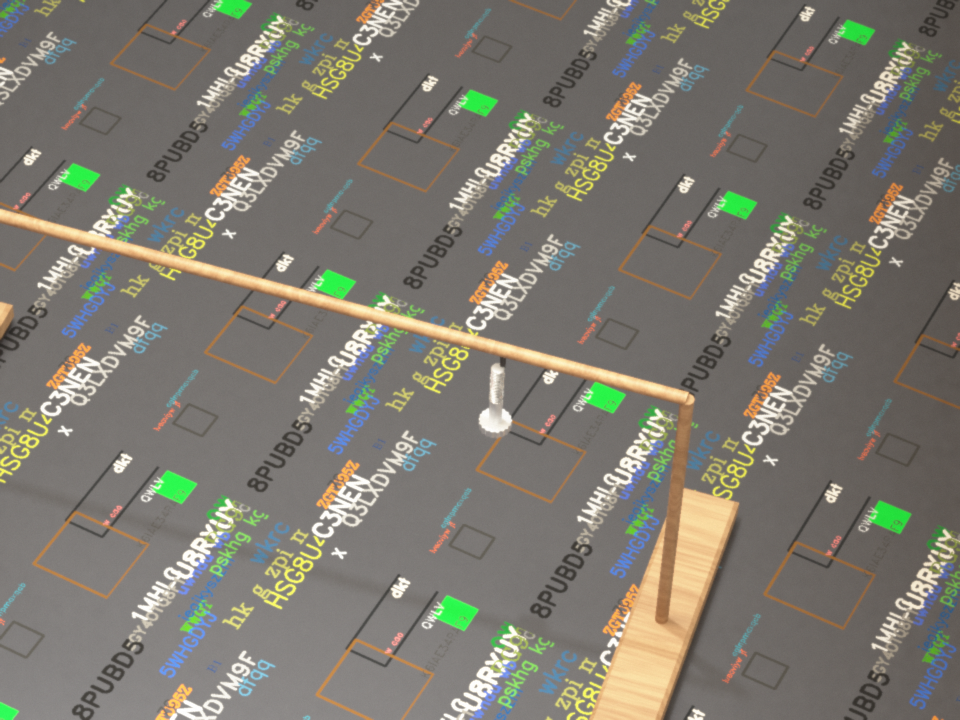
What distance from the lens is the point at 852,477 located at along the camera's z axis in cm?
156.4

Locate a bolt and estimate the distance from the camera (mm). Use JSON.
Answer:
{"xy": [495, 415], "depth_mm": 1415}

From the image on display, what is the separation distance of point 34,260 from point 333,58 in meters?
0.212

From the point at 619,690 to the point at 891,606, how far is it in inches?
5.60

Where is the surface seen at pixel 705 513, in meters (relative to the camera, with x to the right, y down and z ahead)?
(0.106, 0.072, 1.531)

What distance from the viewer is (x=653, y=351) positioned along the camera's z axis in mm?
1615

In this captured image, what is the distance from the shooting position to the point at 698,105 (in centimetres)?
173.3

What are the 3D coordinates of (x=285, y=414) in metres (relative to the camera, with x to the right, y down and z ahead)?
(-0.094, 0.026, 1.580)

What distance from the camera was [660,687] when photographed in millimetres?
1463

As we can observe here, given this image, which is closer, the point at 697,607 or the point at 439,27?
the point at 697,607

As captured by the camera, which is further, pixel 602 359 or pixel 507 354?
pixel 602 359

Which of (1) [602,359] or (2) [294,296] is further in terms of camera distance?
(1) [602,359]

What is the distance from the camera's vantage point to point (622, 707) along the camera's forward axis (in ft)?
4.774

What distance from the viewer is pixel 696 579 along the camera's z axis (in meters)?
1.505

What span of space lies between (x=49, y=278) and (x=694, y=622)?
1.250ft

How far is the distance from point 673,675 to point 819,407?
189mm

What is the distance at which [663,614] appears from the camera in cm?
148.1

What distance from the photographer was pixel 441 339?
139.4cm
